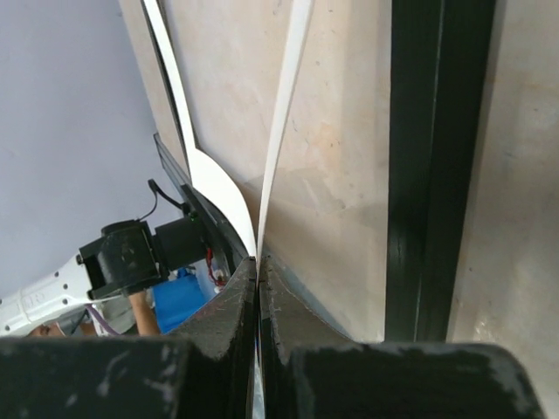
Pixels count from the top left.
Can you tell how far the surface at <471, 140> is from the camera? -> 3.7 inches, roughly.
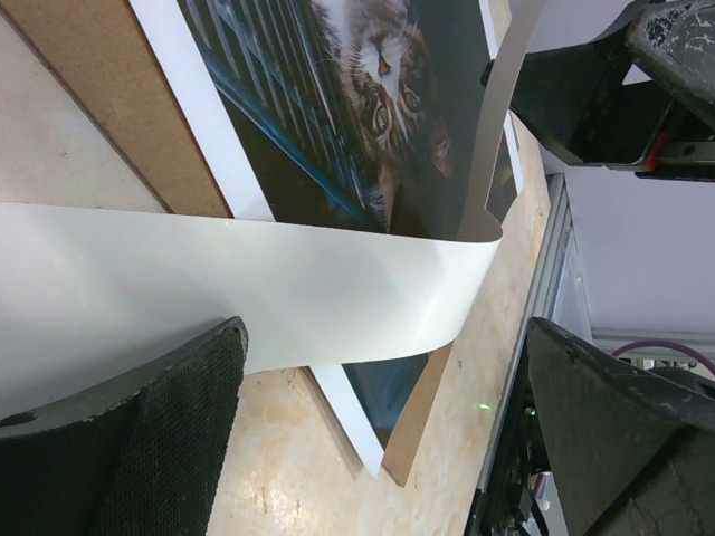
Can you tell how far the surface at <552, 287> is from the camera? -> 19.9 inches, roughly.
